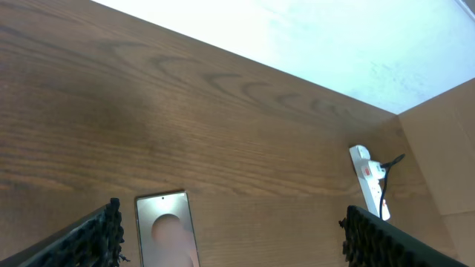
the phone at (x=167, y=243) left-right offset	Left by 10.1 cm
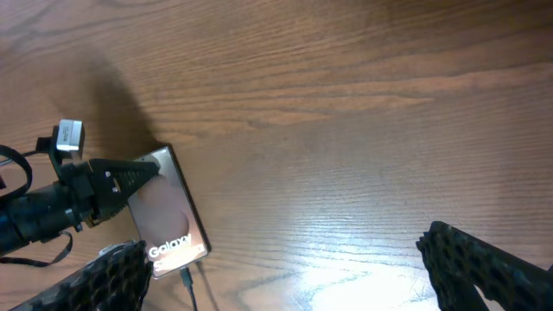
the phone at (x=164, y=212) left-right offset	Left by 15.6 cm
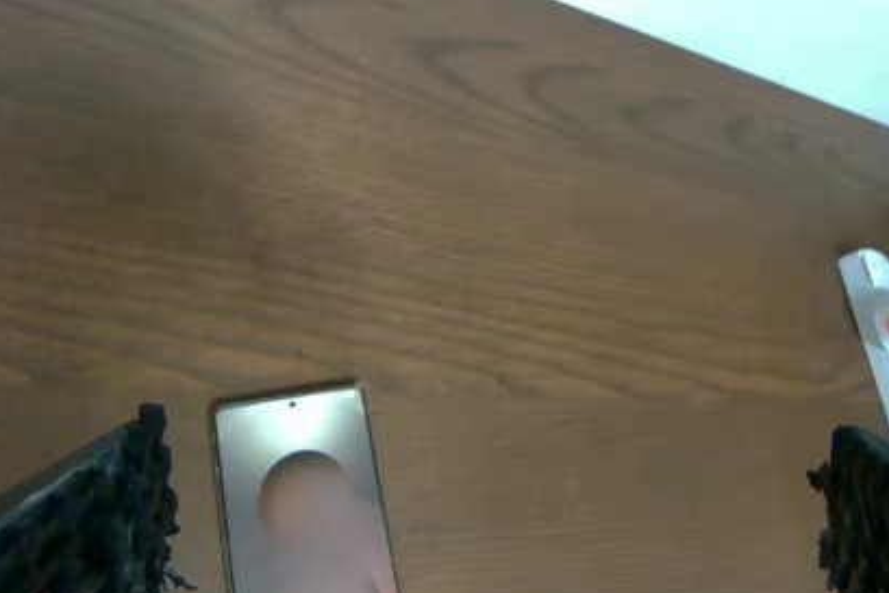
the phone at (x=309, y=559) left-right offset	Left by 9.8 cm
